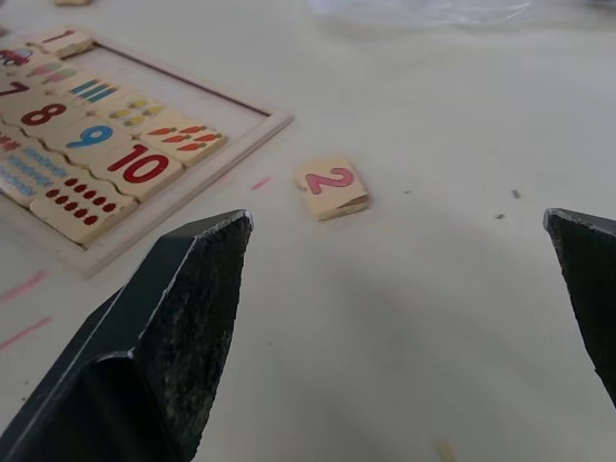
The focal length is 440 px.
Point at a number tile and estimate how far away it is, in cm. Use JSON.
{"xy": [330, 185], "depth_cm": 19.9}
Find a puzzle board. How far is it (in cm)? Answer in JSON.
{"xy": [243, 126], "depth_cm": 23.3}
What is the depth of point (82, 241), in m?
0.170
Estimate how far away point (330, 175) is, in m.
0.204
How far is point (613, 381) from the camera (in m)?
0.076
